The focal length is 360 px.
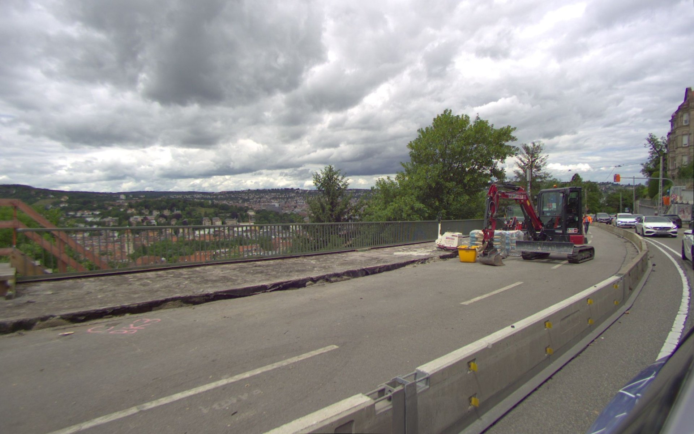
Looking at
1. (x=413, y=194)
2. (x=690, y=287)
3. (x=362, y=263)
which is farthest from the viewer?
(x=413, y=194)

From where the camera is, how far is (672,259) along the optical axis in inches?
463

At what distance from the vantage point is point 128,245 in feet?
27.6

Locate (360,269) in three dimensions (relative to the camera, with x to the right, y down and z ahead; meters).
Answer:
(0.49, 1.51, 9.93)

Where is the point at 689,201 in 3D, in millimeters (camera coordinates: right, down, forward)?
(41520, -1279, 42932)

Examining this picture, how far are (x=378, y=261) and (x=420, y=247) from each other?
4.64 m

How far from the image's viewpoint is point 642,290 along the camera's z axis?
7.06m

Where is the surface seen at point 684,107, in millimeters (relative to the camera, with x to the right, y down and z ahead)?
(58510, -17330, 61287)

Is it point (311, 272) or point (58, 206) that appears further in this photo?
point (58, 206)

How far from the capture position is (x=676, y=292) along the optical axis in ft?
23.0

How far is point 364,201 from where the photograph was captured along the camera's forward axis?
33.1 m

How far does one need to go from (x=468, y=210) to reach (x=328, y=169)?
12.5 metres

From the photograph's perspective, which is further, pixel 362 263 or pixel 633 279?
pixel 362 263

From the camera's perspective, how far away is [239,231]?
33.9ft

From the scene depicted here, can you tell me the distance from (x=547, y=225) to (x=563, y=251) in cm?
146

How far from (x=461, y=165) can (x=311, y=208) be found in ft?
39.7

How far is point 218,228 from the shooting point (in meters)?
9.94

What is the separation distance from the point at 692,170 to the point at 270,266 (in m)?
71.5

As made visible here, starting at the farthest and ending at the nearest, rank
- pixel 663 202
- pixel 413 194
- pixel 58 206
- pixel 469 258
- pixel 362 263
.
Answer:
1. pixel 663 202
2. pixel 58 206
3. pixel 413 194
4. pixel 469 258
5. pixel 362 263

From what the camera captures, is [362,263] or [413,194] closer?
[362,263]

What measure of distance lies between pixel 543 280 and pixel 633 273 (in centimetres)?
182

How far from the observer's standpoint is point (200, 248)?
9.42m

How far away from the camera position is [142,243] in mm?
8674
